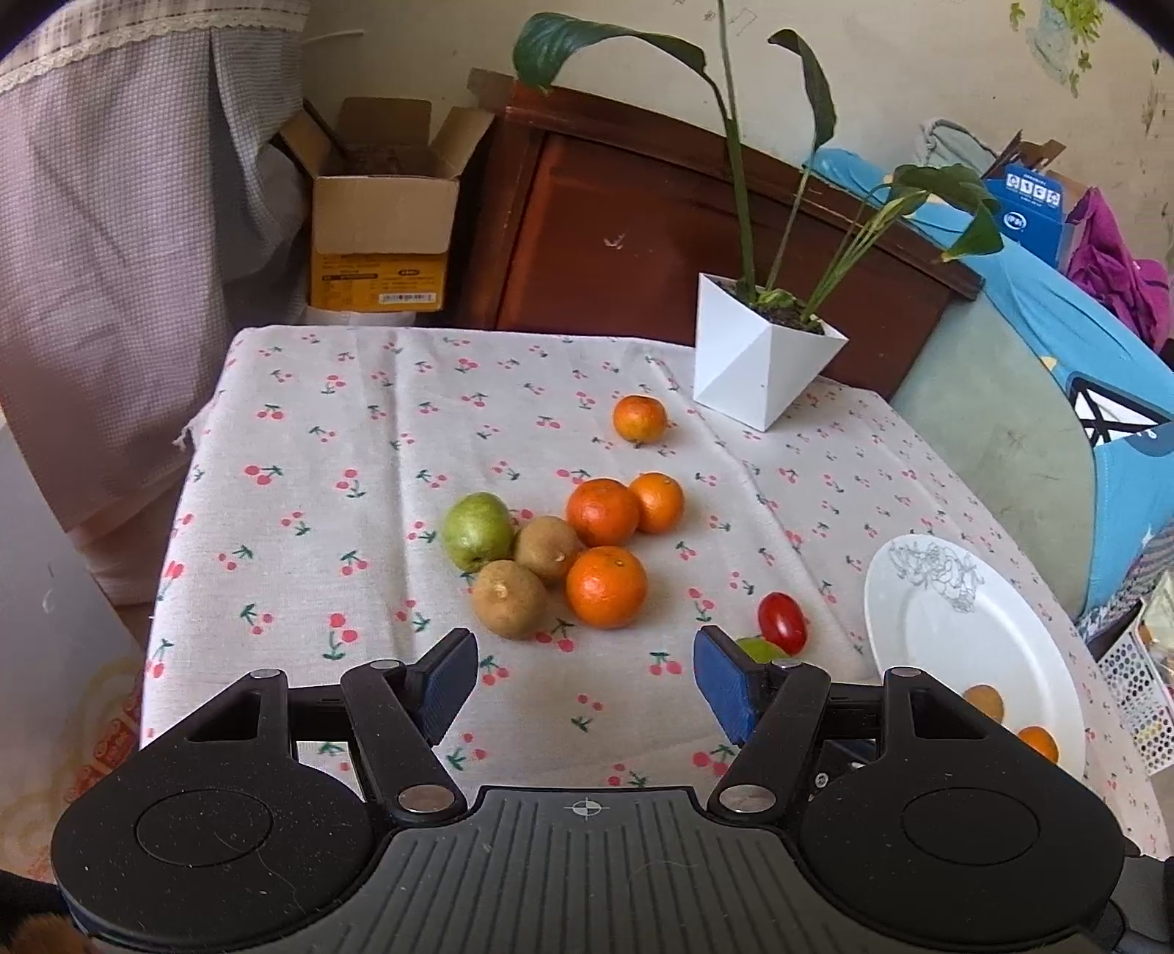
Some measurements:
| depth of the wooden cabinet at <624, 219> (inches) | 13.2 |
| which farther the plant at <763, 360> or the green fruit at <478, 529> | plant |
| the cardboard box at <382, 219> to the plant at <763, 360> straight line (inches) | 12.8 |
| the lone orange at <640, 420> real width (inches) | 1.3 |
| line length the lone orange at <640, 420> to the wooden cabinet at <624, 219> (inches) | 5.9 |
